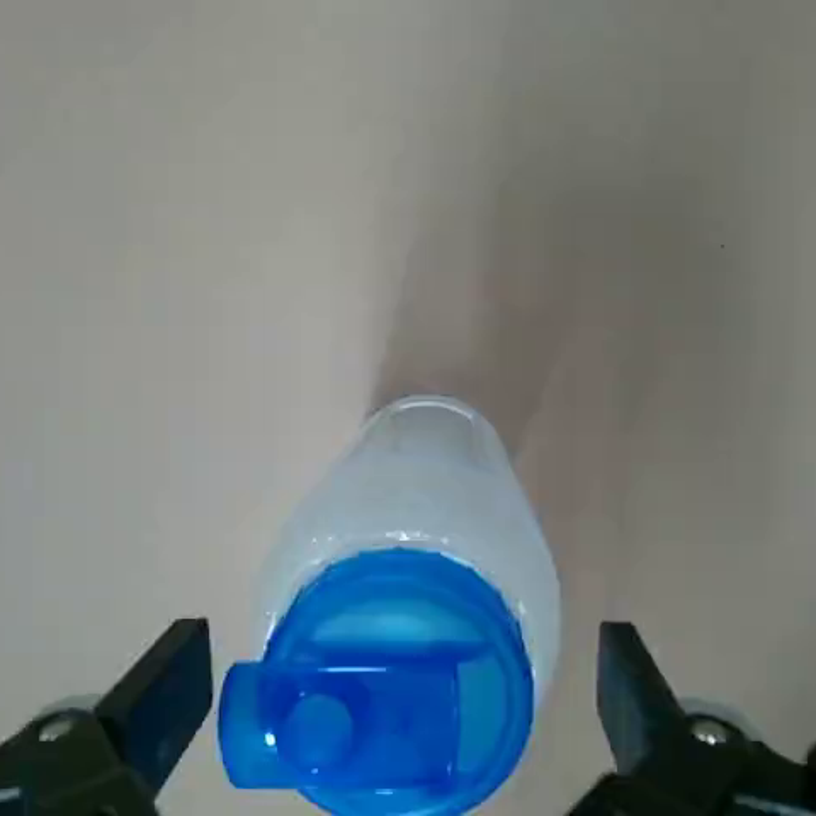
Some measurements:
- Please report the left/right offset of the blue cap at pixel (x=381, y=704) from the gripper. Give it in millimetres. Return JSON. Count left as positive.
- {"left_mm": 5}
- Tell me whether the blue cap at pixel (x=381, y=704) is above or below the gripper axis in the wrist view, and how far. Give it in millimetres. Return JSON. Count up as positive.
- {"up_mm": -9}
